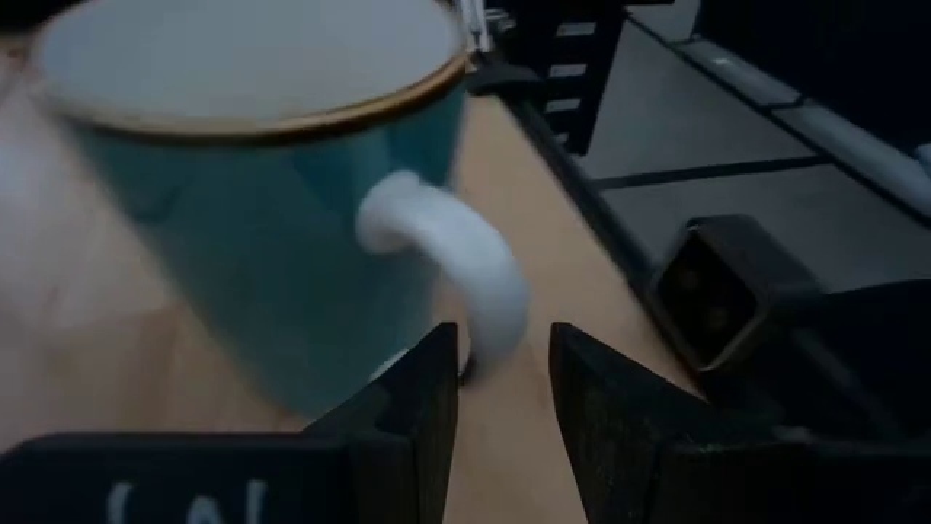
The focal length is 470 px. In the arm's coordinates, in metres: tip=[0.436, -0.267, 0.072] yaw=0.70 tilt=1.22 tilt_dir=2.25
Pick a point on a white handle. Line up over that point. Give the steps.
White handle: at (412, 213)
Going straight down, the gripper lands at: (484, 485)
Offset right in the picture ≈ -0.024 m
Offset up in the picture ≈ 0.010 m
Picture right, in the arm's axes = (cos(yaw), sin(yaw)) = (cos(0.70), sin(0.70)) = (0.765, 0.644)
Picture up, in the arm's axes = (-sin(yaw), cos(yaw)) = (-0.644, 0.765)
Move = offset right * picture right + offset up * picture up = -0.024 * (0.765, 0.644) + 0.010 * (-0.644, 0.765) = (-0.025, -0.008) m
Goal = tip + move = (0.436, -0.267) + (-0.025, -0.008) = (0.411, -0.275) m
Distance to move = sqrt((-0.025)^2 + (-0.008)^2) = 0.026 m
Already lined up (within 0.02 m)? 0.026 >= 0.02, so no
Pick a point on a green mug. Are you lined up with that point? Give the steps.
Green mug: at (230, 136)
Going straight down, the gripper lands at: (484, 485)
Offset right in the picture ≈ -0.057 m
Offset up in the picture ≈ 0.009 m
Picture right, in the arm's axes = (cos(yaw), sin(yaw)) = (cos(0.70), sin(0.70)) = (0.765, 0.644)
Picture up, in the arm's axes = (-sin(yaw), cos(yaw)) = (-0.644, 0.765)
Move = offset right * picture right + offset up * picture up = -0.057 * (0.765, 0.644) + 0.009 * (-0.644, 0.765) = (-0.049, -0.030) m
Goal = tip + move = (0.436, -0.267) + (-0.049, -0.030) = (0.387, -0.297) m
Distance to move = sqrt((-0.049)^2 + (-0.030)^2) = 0.057 m
Lined up (within 0.02 m)? 0.057 >= 0.02, so no
